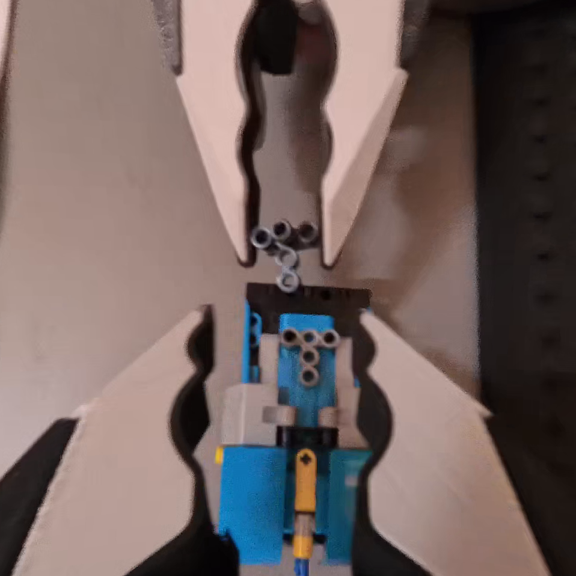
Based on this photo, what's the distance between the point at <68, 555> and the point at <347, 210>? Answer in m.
0.133

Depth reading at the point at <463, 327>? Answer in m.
0.252

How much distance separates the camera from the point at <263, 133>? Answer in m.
0.281

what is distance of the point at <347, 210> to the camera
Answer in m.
0.169

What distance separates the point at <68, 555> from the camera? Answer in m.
0.063

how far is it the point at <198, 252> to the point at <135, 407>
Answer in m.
0.170

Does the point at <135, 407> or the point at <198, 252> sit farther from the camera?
point at <198, 252>

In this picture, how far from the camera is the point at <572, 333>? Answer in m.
0.234

